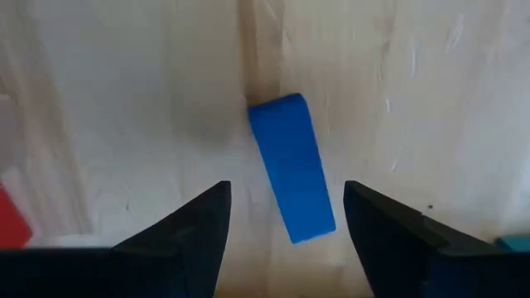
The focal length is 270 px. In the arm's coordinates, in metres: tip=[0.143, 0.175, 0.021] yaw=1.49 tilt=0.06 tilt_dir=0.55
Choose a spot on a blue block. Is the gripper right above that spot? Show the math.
Blue block: at (291, 168)
Going straight down, the gripper lands at: (287, 176)
Gap right in the picture: about 0.002 m
Gap up in the picture: about 0.004 m
Picture right, in the arm's axes = (cos(yaw), sin(yaw)) = (cos(1.49), sin(1.49)) = (0.081, 0.997)
Picture up, in the arm's axes = (-sin(yaw), cos(yaw)) = (-0.997, 0.081)
Move = gap right * picture right + gap up * picture up = 0.002 * (0.081, 0.997) + 0.004 * (-0.997, 0.081) = (-0.004, 0.002) m
Target = tip + move = (0.143, 0.175) + (-0.004, 0.002) = (0.139, 0.177) m
Length of the move = sqrt((-0.004)^2 + 0.002^2) = 0.004 m
Lined up (within 0.02 m)? 0.004 < 0.02, so yes
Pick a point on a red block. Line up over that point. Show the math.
Red block: at (12, 219)
Going straight down, the gripper lands at: (287, 176)
Gap right in the picture: about -0.132 m
Gap up in the picture: about -0.022 m
Picture right, in the arm's axes = (cos(yaw), sin(yaw)) = (cos(1.49), sin(1.49)) = (0.081, 0.997)
Picture up, in the arm's axes = (-sin(yaw), cos(yaw)) = (-0.997, 0.081)
Move = gap right * picture right + gap up * picture up = -0.132 * (0.081, 0.997) + (-0.022) * (-0.997, 0.081) = (0.011, -0.133) m
Target = tip + move = (0.143, 0.175) + (0.011, -0.133) = (0.154, 0.042) m
Length of the move = sqrt(0.011^2 + (-0.133)^2) = 0.133 m
Lined up already (within 0.02 m)? 0.133 >= 0.02, so no
